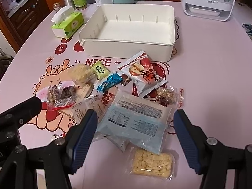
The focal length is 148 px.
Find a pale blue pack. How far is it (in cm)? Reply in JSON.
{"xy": [137, 119], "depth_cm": 31.6}
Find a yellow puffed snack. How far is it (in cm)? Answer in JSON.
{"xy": [152, 163], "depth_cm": 26.8}
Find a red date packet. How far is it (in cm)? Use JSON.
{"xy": [142, 73], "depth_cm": 39.6}
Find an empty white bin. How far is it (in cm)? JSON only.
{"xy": [130, 49], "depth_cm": 44.7}
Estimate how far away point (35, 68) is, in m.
0.504
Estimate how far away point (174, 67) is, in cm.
45.9
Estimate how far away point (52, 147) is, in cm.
7.2
